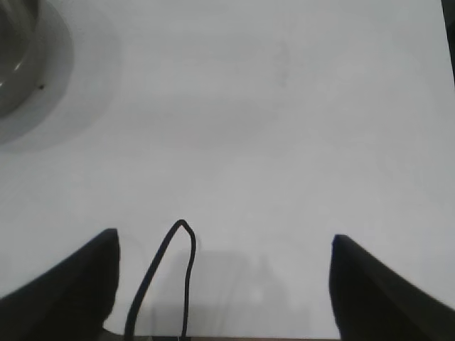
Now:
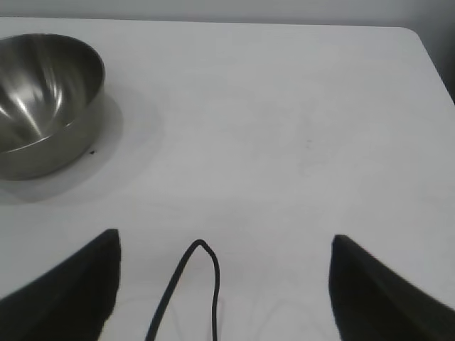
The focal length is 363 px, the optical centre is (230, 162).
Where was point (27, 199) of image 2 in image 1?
out of view
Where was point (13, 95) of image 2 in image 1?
out of view
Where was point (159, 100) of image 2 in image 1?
[111, 14]
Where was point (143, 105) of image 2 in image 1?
[92, 21]
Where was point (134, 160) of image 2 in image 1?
[91, 99]
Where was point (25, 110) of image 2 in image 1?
out of view
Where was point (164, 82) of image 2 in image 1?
out of view
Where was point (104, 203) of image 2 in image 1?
[65, 152]
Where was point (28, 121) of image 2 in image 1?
out of view
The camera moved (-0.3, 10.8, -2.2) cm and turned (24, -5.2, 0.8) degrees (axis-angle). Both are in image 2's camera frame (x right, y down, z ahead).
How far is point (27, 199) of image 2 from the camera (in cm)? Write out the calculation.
In image 1: out of view, so can't triangulate
Depth: about 39.9 cm
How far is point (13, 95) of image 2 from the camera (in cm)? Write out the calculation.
In image 1: out of view, so can't triangulate
Depth: about 47.3 cm
